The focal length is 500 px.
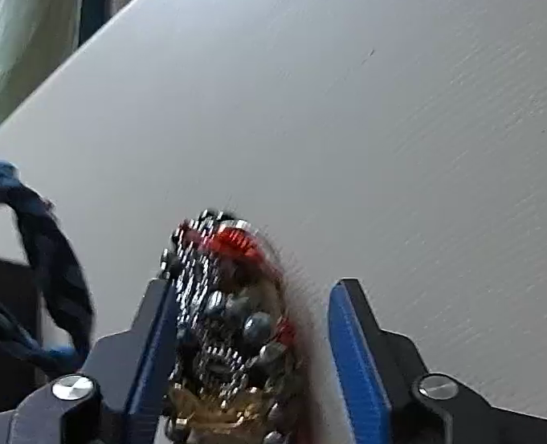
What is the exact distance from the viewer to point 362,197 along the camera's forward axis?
146 millimetres

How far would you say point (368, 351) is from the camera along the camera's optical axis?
9.6 centimetres

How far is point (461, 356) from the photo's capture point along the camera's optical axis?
11.8 centimetres

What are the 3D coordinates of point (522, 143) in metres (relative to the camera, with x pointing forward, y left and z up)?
(0.117, -0.066, 0.019)

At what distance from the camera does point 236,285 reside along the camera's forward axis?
0.157 m

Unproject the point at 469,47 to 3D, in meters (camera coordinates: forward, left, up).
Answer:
(0.131, -0.058, 0.050)

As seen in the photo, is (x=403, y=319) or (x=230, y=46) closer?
(x=403, y=319)

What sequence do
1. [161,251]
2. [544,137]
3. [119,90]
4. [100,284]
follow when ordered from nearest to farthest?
[544,137] < [161,251] < [100,284] < [119,90]

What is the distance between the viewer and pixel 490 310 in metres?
0.116

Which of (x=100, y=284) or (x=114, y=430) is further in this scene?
(x=100, y=284)

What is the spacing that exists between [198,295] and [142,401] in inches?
3.15

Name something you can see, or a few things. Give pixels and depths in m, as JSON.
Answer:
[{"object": "table", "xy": [480, 97], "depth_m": 0.127}]

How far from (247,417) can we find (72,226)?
0.145m

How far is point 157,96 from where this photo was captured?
0.218 m

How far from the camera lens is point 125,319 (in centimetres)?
20.0

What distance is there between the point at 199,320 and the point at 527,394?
10.1cm

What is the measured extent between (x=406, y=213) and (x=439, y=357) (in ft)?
0.134

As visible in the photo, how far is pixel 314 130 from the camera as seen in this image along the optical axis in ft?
0.529
